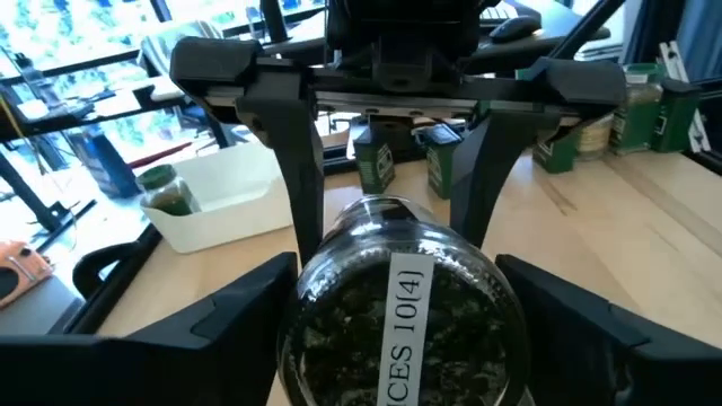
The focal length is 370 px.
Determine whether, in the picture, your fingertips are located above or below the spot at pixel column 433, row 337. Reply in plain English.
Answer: The fingertips appear above the spot at pixel column 433, row 337 in the picture.
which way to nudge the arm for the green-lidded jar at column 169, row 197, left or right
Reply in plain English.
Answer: From what I can see, left.
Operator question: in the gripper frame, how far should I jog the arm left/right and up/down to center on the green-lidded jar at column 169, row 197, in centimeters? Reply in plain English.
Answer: Move 24.8 cm left and 8.6 cm down.
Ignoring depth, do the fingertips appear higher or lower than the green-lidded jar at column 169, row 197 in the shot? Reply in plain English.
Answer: In the shot, the fingertips appear lower than the green-lidded jar at column 169, row 197.
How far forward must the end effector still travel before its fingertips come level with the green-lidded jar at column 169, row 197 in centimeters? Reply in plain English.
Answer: It's 32.3 cm.
